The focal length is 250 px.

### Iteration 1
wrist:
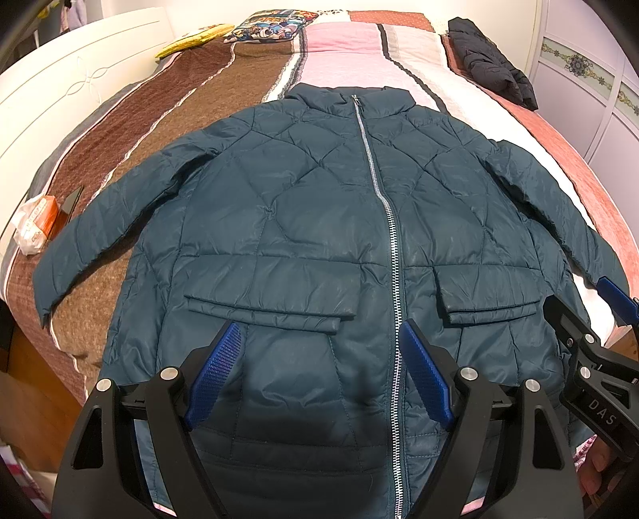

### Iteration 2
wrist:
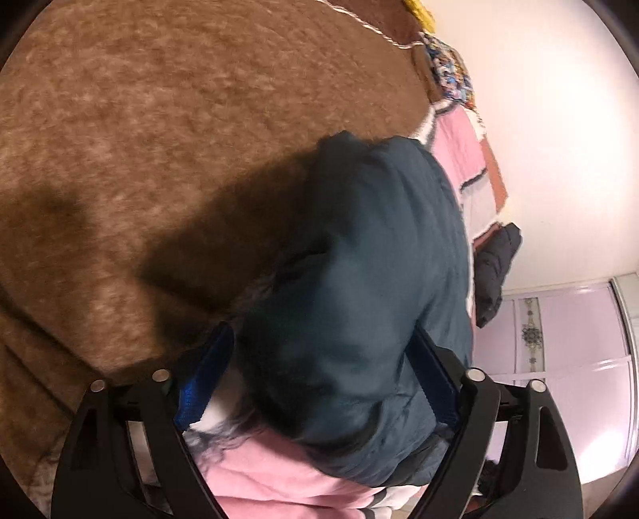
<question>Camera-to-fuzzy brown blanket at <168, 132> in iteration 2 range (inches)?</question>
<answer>3.6</answer>
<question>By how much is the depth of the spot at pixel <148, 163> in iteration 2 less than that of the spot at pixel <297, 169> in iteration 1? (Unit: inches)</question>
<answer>7.3</answer>
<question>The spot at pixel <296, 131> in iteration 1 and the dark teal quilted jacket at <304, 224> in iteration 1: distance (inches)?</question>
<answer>7.6</answer>
